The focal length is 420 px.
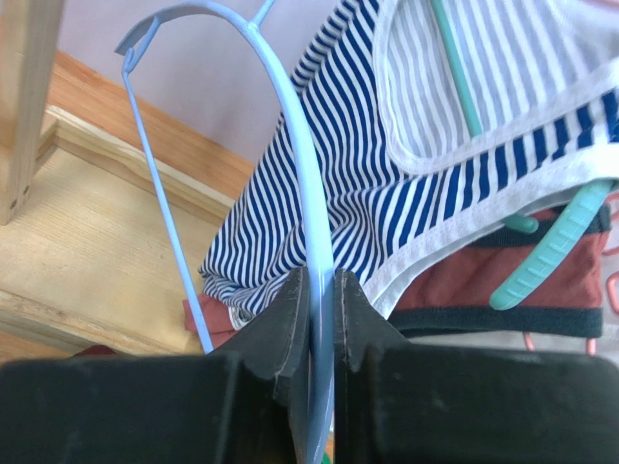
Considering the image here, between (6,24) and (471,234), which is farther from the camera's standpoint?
(6,24)

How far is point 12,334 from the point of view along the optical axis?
386 mm

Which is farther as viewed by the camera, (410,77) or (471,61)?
(410,77)

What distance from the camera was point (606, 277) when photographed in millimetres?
283

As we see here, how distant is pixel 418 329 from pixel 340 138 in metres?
0.160

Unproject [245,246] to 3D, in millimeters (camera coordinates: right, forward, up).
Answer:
(-59, 389, -13)

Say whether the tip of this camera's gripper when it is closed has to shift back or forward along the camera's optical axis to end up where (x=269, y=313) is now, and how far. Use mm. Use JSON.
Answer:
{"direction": "back", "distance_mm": 49}

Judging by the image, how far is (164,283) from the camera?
19.42 inches

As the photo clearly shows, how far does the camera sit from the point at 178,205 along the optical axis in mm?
562

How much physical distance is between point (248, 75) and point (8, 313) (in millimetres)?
402

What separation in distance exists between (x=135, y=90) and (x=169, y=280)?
31.0 centimetres

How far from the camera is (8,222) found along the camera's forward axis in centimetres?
43.3

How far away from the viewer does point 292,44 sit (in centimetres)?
53.9

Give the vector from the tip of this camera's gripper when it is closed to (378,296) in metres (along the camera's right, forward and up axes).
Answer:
(0.033, 0.067, -0.017)

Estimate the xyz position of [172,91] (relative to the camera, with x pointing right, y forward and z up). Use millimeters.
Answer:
(-202, 617, 208)

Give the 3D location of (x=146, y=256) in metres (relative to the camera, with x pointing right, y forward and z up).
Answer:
(-0.193, 0.498, -0.029)

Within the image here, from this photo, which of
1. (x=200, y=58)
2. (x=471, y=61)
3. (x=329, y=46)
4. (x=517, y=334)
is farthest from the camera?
(x=200, y=58)

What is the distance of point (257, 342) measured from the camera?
0.083 m

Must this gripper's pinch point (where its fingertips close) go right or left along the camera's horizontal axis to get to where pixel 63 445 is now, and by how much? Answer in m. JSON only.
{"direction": "left", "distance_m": 0.021}

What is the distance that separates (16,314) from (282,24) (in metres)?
0.431

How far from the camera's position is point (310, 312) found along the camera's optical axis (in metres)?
0.108

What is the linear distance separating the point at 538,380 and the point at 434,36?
0.273m

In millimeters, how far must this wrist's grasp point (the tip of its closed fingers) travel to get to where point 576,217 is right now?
106

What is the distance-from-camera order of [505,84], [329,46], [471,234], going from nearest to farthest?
[471,234] < [505,84] < [329,46]

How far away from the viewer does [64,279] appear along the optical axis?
1.424ft

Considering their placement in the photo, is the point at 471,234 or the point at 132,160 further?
the point at 132,160

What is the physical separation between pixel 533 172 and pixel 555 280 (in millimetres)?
92
